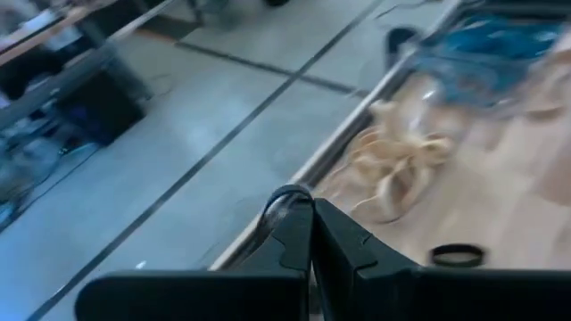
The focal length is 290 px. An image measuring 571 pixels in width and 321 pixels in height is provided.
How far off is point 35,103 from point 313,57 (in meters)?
2.170

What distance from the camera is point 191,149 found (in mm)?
2072

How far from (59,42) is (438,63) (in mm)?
2921

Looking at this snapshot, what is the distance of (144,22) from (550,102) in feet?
15.152

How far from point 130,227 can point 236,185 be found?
2.363 ft

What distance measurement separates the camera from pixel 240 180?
5.638ft

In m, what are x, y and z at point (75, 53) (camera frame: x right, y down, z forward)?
(-1.803, -0.935, 2.430)

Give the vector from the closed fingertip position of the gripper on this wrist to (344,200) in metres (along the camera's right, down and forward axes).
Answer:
(0.069, 0.032, 0.287)

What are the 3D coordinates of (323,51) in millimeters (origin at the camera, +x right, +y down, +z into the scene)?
(295, -915, 2363)

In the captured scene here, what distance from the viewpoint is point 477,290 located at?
3.5 centimetres

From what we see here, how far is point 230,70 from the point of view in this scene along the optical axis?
8.623 feet

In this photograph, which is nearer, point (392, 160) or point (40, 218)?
point (392, 160)

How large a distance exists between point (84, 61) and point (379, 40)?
7.837ft

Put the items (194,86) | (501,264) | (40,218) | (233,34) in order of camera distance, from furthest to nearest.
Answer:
(233,34) → (194,86) → (40,218) → (501,264)

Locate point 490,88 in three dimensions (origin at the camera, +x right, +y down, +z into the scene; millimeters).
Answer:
(320, -117, 451)

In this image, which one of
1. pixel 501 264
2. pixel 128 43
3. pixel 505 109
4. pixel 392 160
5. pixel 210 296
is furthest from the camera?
pixel 128 43

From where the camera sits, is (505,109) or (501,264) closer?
(501,264)

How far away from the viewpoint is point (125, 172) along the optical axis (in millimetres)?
2149

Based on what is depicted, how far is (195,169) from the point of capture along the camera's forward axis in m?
1.918

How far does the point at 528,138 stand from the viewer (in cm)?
39.0

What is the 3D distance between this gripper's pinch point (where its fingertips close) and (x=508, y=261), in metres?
0.313

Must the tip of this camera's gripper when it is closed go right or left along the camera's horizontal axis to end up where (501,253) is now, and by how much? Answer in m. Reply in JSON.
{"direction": "right", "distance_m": 0.225}

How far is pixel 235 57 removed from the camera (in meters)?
2.775

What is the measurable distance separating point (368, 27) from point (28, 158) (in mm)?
3162

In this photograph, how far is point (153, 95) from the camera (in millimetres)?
2795

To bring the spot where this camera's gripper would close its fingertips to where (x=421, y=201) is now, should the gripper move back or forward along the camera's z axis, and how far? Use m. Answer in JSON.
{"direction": "forward", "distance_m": 0.268}

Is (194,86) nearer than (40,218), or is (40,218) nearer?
(40,218)
